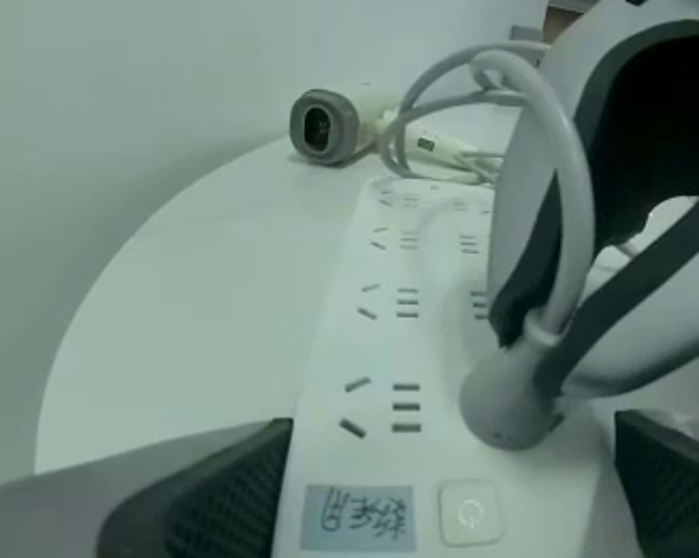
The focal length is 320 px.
[INFO] the power strip seen at (403, 348) z distance from camera (centimeters): 10.2
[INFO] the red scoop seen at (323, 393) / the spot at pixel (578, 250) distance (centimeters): No red scoop in view
[INFO] measured distance the spot at pixel (207, 182) to the spot at pixel (587, 352) (centimeters): 31.7
[INFO] camera depth of the grey plug (centimeters): 6.8
